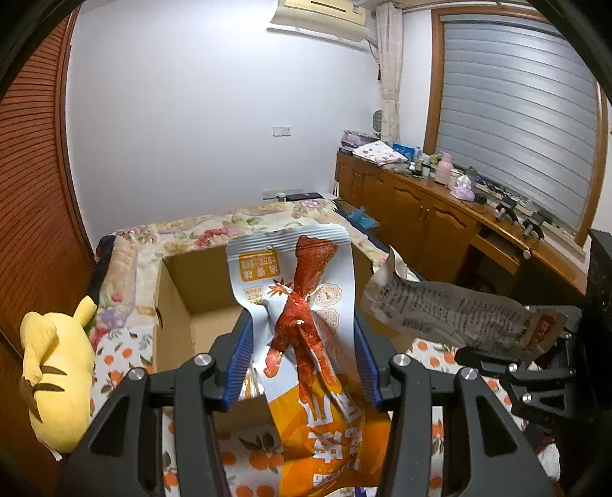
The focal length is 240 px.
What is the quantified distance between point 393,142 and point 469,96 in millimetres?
871

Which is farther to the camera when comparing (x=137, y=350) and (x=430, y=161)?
(x=430, y=161)

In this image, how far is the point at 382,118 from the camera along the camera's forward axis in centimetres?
180.1

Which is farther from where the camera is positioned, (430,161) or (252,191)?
(252,191)

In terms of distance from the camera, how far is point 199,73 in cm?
130.2

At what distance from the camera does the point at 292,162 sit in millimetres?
2111

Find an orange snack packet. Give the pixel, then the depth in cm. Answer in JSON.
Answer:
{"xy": [306, 306], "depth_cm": 12.2}

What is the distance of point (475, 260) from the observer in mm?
1278

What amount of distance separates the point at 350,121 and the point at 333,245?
7.885 feet

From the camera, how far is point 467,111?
1243 mm

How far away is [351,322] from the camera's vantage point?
0.371 ft

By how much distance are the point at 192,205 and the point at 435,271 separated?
204.5 centimetres

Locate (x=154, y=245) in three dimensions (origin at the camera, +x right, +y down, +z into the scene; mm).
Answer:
(-749, -42, 1008)

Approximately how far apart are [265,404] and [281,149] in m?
2.118

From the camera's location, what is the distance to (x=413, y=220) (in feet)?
5.059

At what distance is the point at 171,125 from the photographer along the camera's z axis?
1.455 metres

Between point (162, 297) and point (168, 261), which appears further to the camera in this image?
point (168, 261)

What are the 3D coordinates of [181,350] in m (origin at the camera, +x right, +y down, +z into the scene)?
(-0.162, 0.127, 0.261)
